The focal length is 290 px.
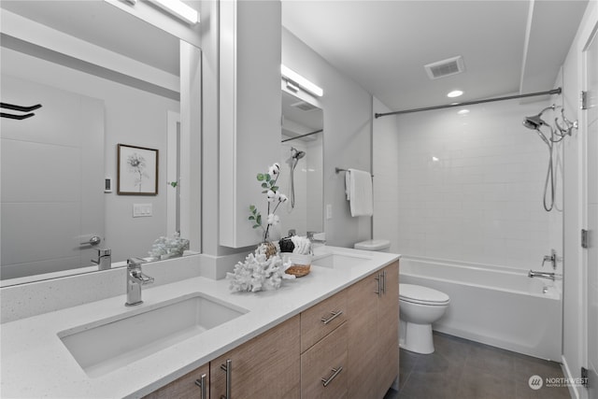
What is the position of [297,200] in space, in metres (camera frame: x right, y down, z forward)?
(-0.01, 0.01, 2.06)

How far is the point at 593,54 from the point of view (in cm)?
149

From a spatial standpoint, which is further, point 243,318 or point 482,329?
point 482,329

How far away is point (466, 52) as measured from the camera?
7.67 ft

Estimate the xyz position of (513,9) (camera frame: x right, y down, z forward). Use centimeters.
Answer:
(136, -121, 181)

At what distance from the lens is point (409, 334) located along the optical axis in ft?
7.84

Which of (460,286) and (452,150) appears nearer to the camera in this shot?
(460,286)

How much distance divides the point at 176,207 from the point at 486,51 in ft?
8.60

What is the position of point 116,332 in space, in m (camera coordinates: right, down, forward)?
(-0.60, 0.44, 0.94)

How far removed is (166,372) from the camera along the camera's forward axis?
0.63 m

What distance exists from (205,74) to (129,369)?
1.29 m

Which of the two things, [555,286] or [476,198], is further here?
[476,198]

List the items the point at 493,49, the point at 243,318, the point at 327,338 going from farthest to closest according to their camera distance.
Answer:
1. the point at 493,49
2. the point at 327,338
3. the point at 243,318

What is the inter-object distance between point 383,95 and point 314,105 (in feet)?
4.54

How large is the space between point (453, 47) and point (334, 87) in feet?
3.19

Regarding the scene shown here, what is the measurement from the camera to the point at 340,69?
263 centimetres

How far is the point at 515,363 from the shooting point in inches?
86.0

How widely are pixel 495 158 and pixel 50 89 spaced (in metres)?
3.85

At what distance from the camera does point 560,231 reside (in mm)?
2508

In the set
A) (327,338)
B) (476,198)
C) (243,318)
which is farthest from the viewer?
(476,198)

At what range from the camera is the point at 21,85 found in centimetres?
94

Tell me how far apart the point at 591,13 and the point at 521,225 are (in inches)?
88.2

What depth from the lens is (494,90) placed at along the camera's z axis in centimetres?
312
